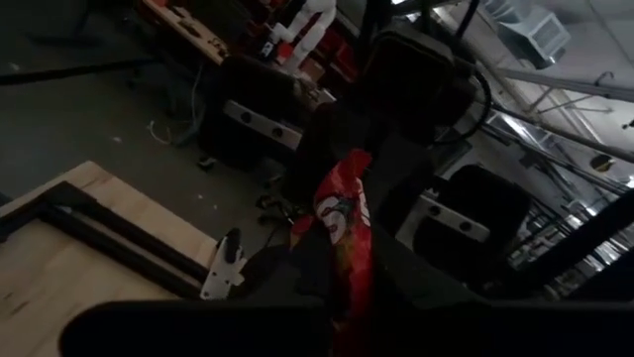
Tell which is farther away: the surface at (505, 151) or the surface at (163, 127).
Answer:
The surface at (505, 151)
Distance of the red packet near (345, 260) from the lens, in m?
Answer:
0.08m
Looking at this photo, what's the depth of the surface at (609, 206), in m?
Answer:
0.53m
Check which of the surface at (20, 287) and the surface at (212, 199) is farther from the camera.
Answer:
The surface at (212, 199)
